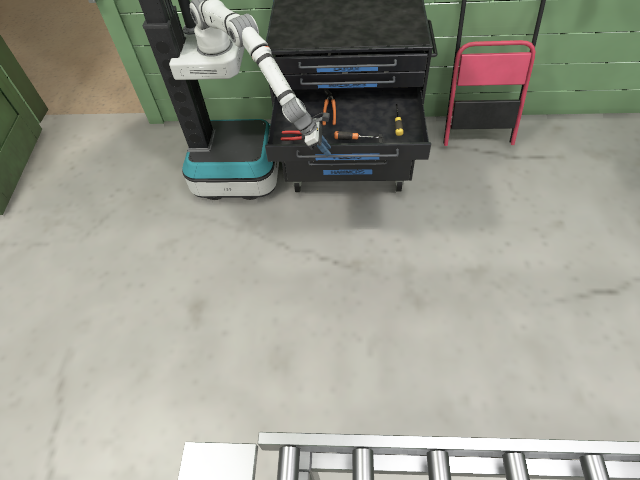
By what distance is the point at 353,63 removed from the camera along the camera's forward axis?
6.342 feet

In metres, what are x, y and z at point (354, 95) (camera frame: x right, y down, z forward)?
(0.160, -0.670, 2.133)

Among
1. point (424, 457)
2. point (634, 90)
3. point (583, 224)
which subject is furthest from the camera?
point (634, 90)

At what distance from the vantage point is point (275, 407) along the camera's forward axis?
77.35 inches

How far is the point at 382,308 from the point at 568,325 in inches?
33.46

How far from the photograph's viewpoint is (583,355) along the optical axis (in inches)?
79.84

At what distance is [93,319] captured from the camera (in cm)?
226.1

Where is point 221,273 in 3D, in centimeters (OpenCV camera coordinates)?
(-51.0, 17.3, 238.1)

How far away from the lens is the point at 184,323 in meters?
2.223

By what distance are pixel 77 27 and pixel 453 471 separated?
4396 millimetres

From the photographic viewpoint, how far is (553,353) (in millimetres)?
2040

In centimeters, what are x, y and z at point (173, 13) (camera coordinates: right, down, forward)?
(-64.6, -99.9, 202.8)

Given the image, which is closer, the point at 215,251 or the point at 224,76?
the point at 224,76

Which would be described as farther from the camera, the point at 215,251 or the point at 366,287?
the point at 215,251

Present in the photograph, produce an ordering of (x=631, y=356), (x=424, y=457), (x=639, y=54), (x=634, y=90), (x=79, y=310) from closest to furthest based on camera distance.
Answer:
1. (x=424, y=457)
2. (x=631, y=356)
3. (x=79, y=310)
4. (x=639, y=54)
5. (x=634, y=90)

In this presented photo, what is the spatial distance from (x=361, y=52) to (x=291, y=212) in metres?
0.943

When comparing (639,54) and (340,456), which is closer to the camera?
(340,456)

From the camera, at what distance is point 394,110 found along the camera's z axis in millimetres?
2055

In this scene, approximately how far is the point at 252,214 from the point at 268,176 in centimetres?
24.1

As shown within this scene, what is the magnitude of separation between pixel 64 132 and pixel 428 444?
3.082m

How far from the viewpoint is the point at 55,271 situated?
2443 millimetres

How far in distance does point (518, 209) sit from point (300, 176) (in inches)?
47.64

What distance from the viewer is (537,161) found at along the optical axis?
2731 mm
